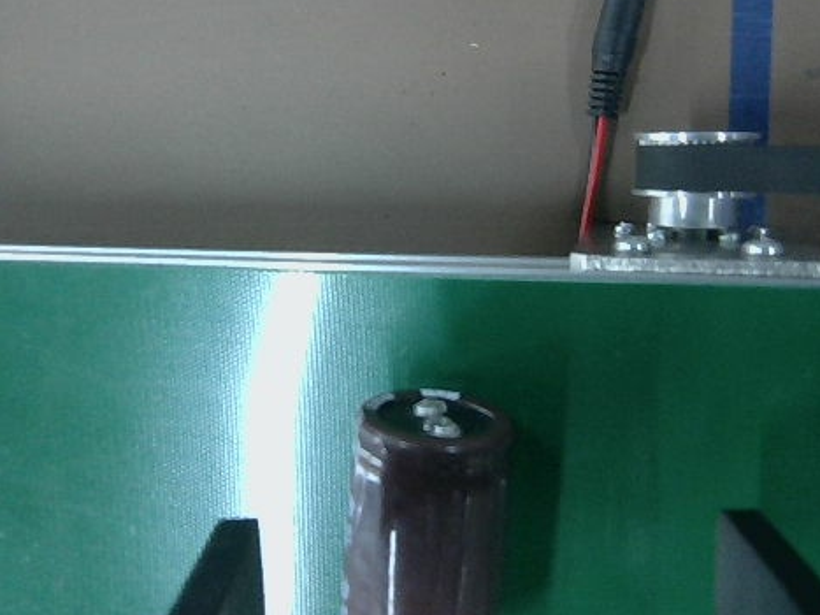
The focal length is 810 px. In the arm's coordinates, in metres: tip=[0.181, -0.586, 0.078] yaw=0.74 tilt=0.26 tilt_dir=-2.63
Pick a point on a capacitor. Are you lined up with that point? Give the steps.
Capacitor: pixel (432, 447)
Where the gripper would land: (485, 537)
Error right in the picture ≈ -0.007 m
Error up in the picture ≈ 0.022 m
Picture right, in the arm's axes = (cos(yaw), sin(yaw)) = (cos(0.74), sin(0.74)) = (0.738, 0.674)
Picture up, in the arm's axes = (-sin(yaw), cos(yaw)) = (-0.674, 0.738)
Move = error right · picture right + error up · picture up = -0.007 · (0.738, 0.674) + 0.022 · (-0.674, 0.738) = (-0.020, 0.012) m
Target = tip + move = (0.181, -0.586) + (-0.020, 0.012) = (0.161, -0.574) m
Distance to move = √((-0.020)² + 0.012²) = 0.023 m
Lined up (within 0.02 m)? 0.023 ≥ 0.02, so no
